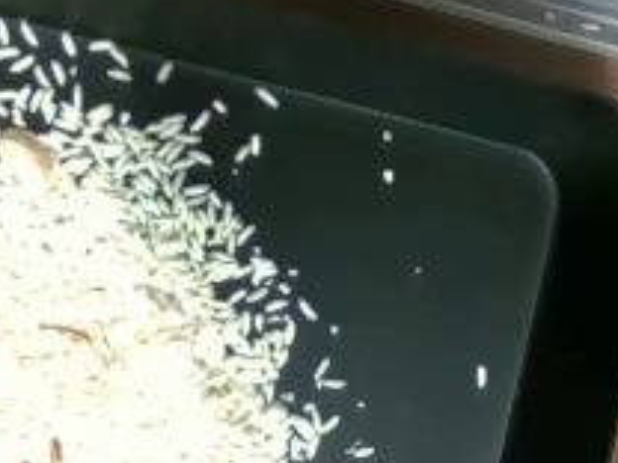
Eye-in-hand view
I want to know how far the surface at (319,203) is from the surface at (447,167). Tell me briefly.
~3.7 centimetres
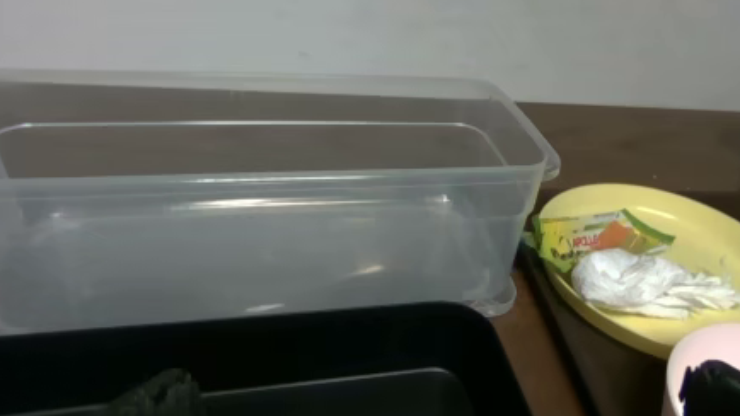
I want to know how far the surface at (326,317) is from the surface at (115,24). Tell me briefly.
~41.4 centimetres
